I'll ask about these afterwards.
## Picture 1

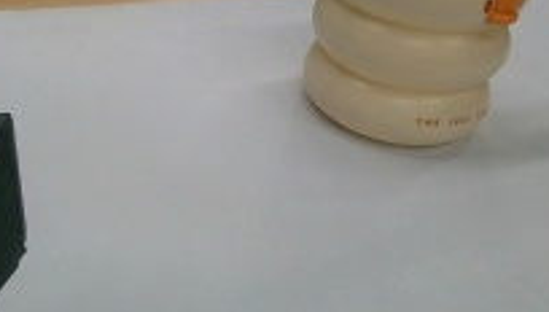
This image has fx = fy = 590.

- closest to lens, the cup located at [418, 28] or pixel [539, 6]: the cup located at [418, 28]
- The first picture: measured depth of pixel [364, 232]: 25 cm
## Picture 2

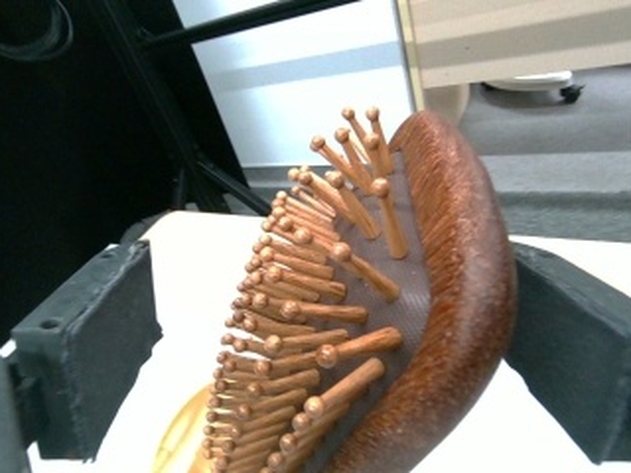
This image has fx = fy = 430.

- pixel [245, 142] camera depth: 171 cm
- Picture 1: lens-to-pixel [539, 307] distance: 23 cm
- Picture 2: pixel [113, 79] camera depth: 132 cm
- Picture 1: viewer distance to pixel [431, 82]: 28 cm
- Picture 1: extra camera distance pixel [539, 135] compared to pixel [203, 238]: 11 cm
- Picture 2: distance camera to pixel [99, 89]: 129 cm
